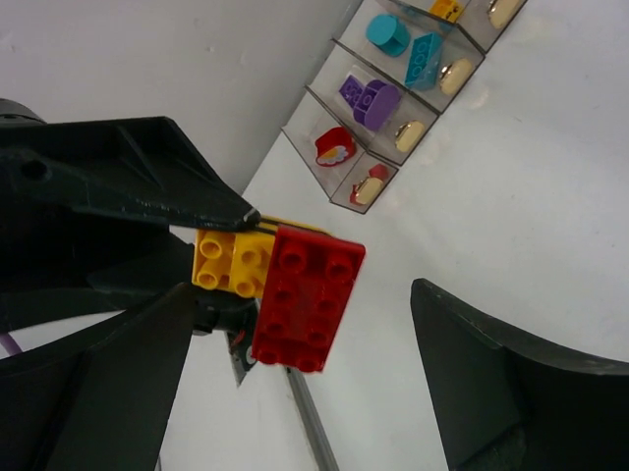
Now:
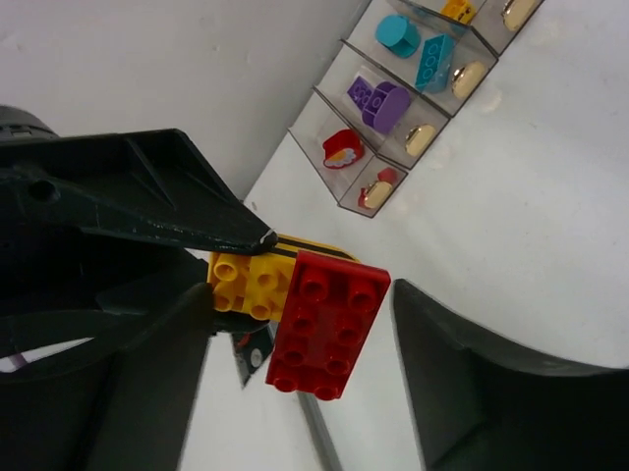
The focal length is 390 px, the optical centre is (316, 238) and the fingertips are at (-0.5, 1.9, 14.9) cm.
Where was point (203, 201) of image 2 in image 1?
[191, 185]
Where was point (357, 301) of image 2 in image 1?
[334, 272]
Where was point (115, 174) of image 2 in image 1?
[106, 160]
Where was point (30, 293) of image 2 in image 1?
[24, 276]
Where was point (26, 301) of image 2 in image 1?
[19, 283]
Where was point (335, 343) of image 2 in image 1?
[315, 315]
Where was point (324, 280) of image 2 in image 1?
[302, 252]
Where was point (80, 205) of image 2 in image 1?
[70, 184]
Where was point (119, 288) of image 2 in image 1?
[110, 272]
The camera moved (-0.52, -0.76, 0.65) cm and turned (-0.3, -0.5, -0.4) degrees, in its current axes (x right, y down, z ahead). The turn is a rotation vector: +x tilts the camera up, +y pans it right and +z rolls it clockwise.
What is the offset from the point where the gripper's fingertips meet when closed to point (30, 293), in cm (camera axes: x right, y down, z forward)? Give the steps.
Match in image 1: (24, 276)
Lens distortion: small
Without the rotation = (24, 276) rotated by (0.3, 0.5, 0.4) degrees = (29, 272)
Parallax in y = 272 − 293 = -21 px
Pixels from centre = 272 − 238 = 34 px
Depth = (focal length × move down − pixels from centre × move ahead) / parallax = (390 × (-0.76) − 34 × 0.65) / (-21) = (-296.4 − 22.1) / (-21) = -318.5 / (-21) = 15.2 cm
Right of the camera = (x − centre x) × depth / focal length = (30 − 316) × 15.2 / 390 = -11.1 cm
Down from the camera = (y − centre y) × depth / focal length = (293 − 238) × 15.2 / 390 = 2.1 cm
Offset = (right, down, depth) − fingertips = (-11.1, 2.1, 15.2) − (-0.5, 1.9, 14.9) = (-10.6, 0.2, 0.3) cm
Between the fingers? no
